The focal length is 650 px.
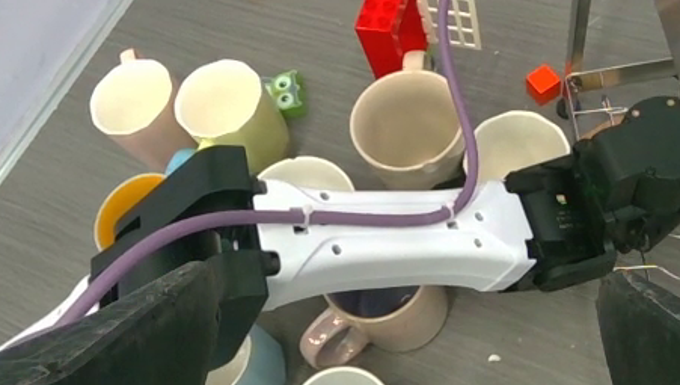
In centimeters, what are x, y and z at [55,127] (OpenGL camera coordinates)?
(-32.9, 7.5, -80.6)

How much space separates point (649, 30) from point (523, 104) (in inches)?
6.09

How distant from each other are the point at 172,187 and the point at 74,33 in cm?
64.3

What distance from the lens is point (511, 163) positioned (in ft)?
1.75

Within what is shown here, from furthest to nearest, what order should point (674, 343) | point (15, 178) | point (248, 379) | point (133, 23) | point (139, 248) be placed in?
point (133, 23)
point (15, 178)
point (248, 379)
point (139, 248)
point (674, 343)

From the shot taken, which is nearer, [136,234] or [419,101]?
[136,234]

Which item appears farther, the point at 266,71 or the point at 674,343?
the point at 266,71

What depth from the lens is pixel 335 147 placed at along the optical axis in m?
0.69

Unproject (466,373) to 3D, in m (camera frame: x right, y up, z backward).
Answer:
(0.110, -0.157, -0.553)

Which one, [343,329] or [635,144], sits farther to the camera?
[343,329]

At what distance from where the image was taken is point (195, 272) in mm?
142

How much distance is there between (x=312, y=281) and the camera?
35.8 cm

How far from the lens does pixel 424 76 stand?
531mm

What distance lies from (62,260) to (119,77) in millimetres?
209

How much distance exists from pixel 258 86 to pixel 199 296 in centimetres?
47.8

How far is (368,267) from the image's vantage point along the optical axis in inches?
14.60

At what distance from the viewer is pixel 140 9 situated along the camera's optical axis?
853 millimetres

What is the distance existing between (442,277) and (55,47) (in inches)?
27.84

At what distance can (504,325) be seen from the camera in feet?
1.84

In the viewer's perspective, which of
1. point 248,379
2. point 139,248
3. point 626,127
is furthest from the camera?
point 248,379

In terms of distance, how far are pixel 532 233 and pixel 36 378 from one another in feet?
1.20

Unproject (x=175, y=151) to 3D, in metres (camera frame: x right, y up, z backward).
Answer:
(-0.158, 0.040, -0.661)

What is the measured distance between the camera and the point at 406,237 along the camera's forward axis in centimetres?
37.7
